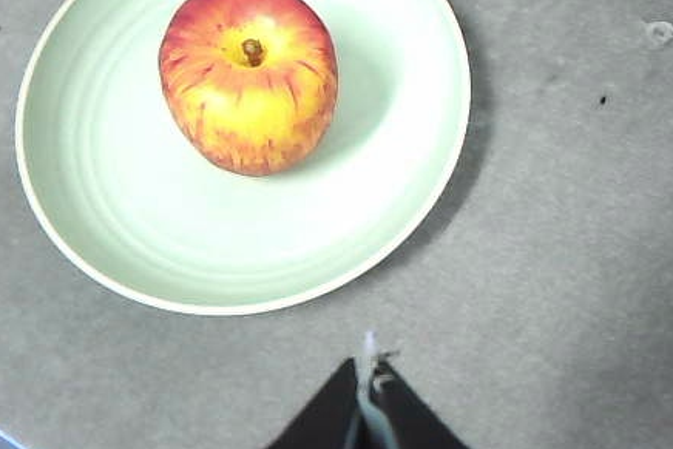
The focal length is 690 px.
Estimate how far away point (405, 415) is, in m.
0.10
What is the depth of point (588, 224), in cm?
29.9
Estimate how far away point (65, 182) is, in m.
0.30
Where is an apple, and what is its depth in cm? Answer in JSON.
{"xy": [247, 53], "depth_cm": 26.0}
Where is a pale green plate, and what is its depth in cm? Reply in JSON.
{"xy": [178, 233], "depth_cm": 30.3}
